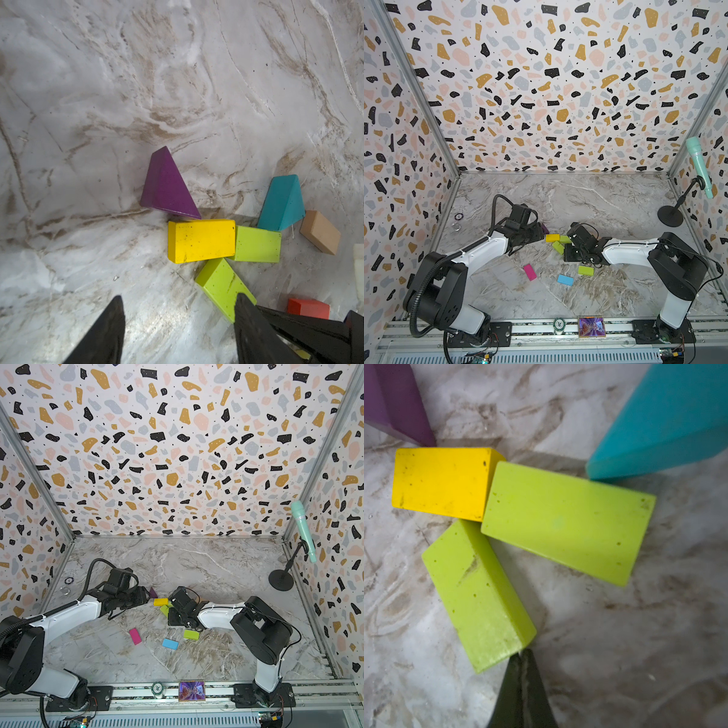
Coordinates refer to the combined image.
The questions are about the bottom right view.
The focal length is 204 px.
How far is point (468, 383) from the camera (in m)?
0.108
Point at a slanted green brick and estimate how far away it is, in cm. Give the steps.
Location: (477, 593)
Edge pixels: (444, 533), (509, 656)
Size in the image = sqrt((509 - 444)**2 + (656 - 533)**2) = 139 px
Physical size ~ 5.9 cm
Distance from the camera = focal length * physical size / size in the image = 204 * 5.9 / 139 = 8.7 cm
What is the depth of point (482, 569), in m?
0.088
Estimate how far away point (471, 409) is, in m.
0.107
